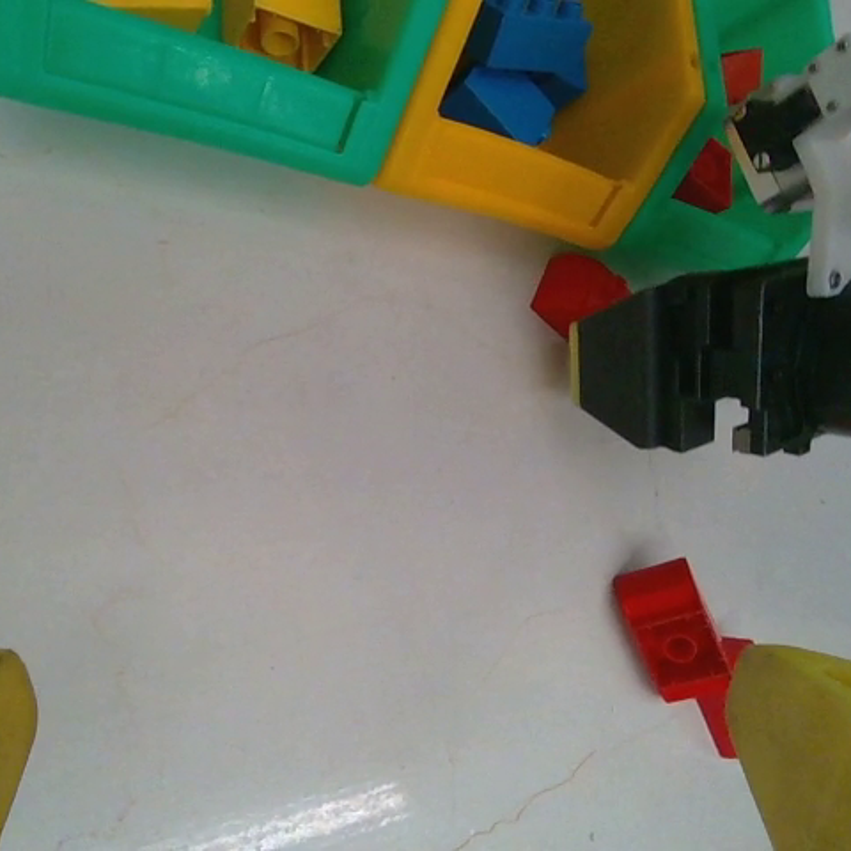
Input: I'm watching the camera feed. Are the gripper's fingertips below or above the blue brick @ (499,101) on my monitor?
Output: below
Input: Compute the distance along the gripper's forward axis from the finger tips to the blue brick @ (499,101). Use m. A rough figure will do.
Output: 0.23 m
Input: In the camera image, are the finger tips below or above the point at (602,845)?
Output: above
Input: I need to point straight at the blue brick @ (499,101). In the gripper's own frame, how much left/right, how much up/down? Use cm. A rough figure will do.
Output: 5 cm to the right, 7 cm up
